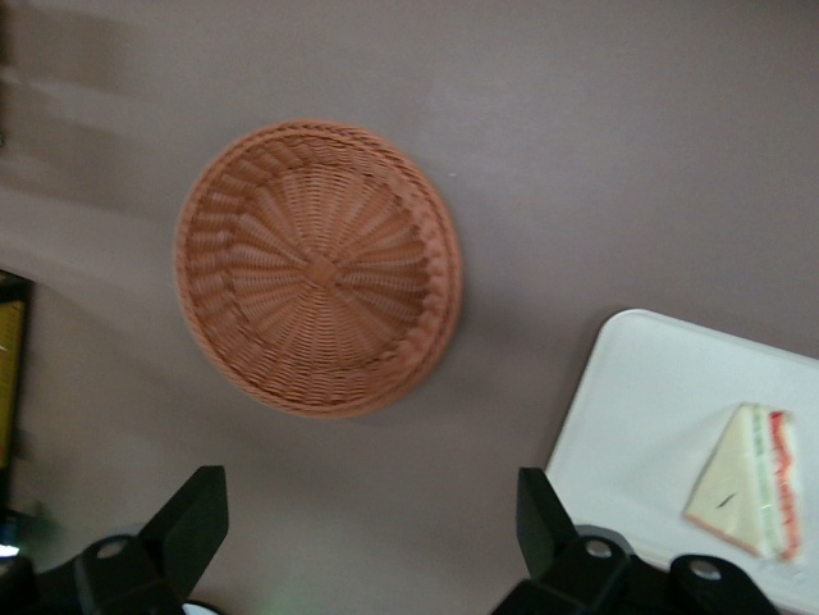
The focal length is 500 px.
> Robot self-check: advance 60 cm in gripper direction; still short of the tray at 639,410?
No
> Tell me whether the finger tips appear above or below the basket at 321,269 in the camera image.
The finger tips appear below the basket at 321,269 in the camera image.
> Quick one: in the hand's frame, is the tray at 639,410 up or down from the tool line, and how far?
The gripper's vertical error to the tray at 639,410, expressed in its own frame, is 10.7 cm down.
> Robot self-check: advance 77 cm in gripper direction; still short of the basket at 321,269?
No
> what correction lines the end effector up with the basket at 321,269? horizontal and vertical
Approximately 8.2 cm to the left and 3.8 cm up.
